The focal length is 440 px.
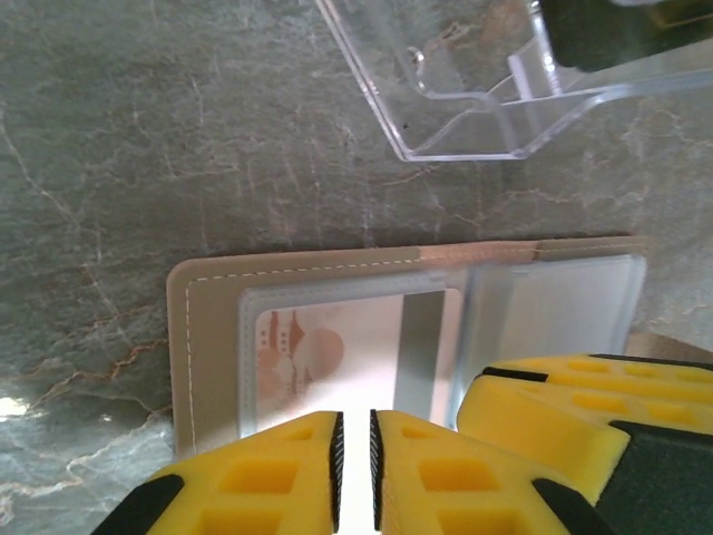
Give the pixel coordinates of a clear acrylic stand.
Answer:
(468,112)

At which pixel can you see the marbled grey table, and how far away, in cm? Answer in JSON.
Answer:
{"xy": [134, 134], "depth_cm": 7.8}

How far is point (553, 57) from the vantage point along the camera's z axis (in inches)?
3.29

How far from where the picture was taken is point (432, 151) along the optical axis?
10.7cm

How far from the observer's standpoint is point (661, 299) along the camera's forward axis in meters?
0.177

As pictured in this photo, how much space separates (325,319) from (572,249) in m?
0.089

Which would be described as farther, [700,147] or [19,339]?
[700,147]

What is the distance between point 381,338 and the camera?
0.359ft

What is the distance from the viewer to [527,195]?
0.126m

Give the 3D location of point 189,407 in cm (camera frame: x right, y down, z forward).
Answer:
(-3.6, 3.1, 9.7)

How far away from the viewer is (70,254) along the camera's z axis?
0.259ft

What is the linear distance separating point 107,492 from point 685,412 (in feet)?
0.397

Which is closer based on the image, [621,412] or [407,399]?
[621,412]

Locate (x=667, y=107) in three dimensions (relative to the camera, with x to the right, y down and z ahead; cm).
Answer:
(10.4, -5.3, 14.3)

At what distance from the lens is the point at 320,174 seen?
0.096 metres

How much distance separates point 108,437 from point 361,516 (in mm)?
71

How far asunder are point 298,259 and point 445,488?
0.054 metres

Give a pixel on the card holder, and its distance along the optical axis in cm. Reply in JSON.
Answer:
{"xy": [212, 323], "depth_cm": 9.3}

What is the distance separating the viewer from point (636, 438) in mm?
73

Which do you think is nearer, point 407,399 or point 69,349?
point 69,349

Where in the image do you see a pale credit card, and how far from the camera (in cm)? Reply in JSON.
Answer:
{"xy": [323, 357], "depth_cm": 10.3}
